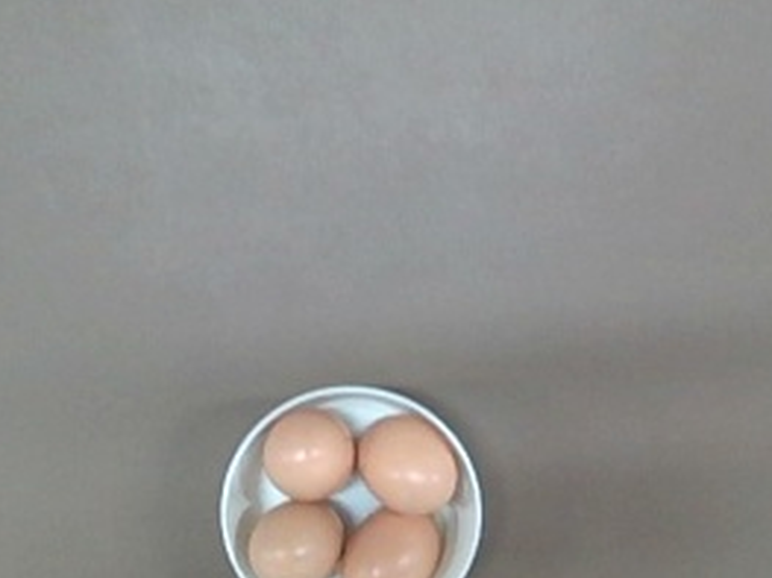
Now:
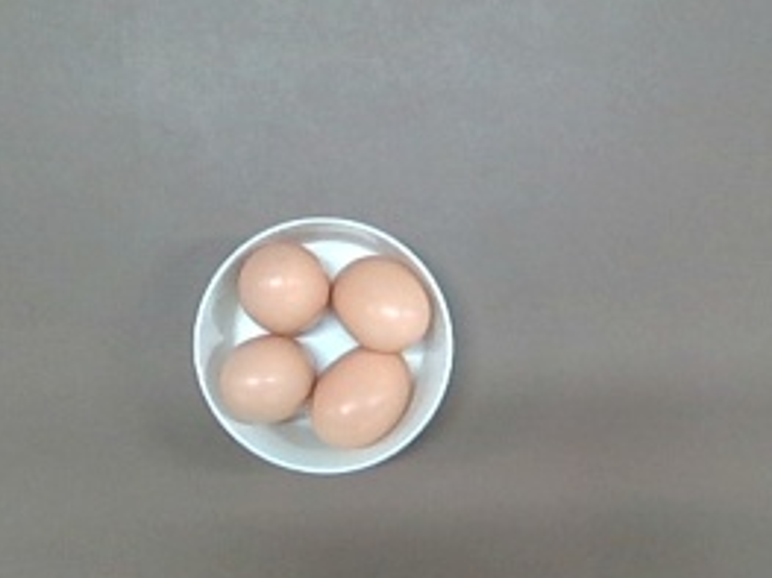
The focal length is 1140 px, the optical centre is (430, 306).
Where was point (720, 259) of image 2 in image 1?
[746, 395]
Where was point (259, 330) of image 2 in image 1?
[286, 498]
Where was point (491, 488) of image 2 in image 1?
out of view
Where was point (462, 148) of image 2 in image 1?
[480, 298]
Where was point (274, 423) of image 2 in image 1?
out of view
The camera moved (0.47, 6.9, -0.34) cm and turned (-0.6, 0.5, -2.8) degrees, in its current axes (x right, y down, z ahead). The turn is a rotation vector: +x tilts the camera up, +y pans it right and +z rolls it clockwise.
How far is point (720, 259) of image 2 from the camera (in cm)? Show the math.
Same point in image 1: (746, 395)
Lens distortion: small
Corrected for the turn = (746, 395) rotated by (0.6, -0.5, 2.8) degrees = (731, 398)
Parallax in y = 398 - 259 = 139 px
Pixels from centre = 398 - 306 = 92 px
Depth = (focal length × move down - pixels from centre × move ahead) / parallax = (1140 × 6.9 - 92 × (-0.34)) / 139 = (7866 - (-31.28)) / 139 = 7897.28 / 139 = 56.8 cm
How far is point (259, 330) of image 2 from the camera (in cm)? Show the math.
Same point in image 1: (286, 498)
Lens distortion: small
Corrected for the turn = (286, 498) rotated by (0.6, -0.5, 2.8) degrees = (267, 478)
Parallax in y = 478 - 330 = 148 px
Pixels from centre = 478 - 306 = 172 px
Depth = (focal length × move down - pixels from centre × move ahead) / parallax = (1140 × 6.9 - 172 × (-0.34)) / 148 = (7866 - (-58.48)) / 148 = 7924.48 / 148 = 53.5 cm
